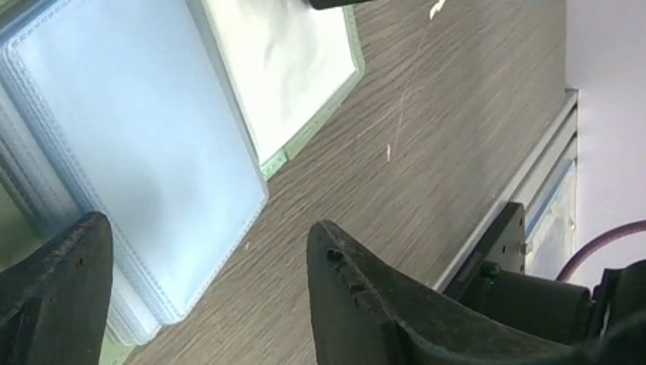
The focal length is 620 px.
**Question:** Depth of the surface at column 188, row 261 from the viewer, in cm?
**Answer:** 17.3

**Question:** I need to know: is the surface at column 53, row 271 over 4.2 cm from the camera? Return a boolean.
**Answer:** True

**Question:** How much distance separates the camera from the surface at column 377, row 240, in cm?
**Answer:** 30.7

**Question:** how far apart the surface at column 576, row 80 and the surface at column 188, row 261
Use cm.
**Answer:** 55.0

**Question:** Say the depth of the surface at column 151, row 19. Use cm.
**Answer:** 15.2

**Question:** how far away is the surface at column 377, row 240 from the surface at column 53, row 271
Use cm.
**Answer:** 21.9

**Question:** What is the distance between the camera and the surface at column 576, row 80, in cm?
**Answer:** 63.3

**Question:** Please compare the surface at column 91, row 2 and the surface at column 362, row 314 and say which is nearer to the camera.
**Answer:** surface at column 362, row 314

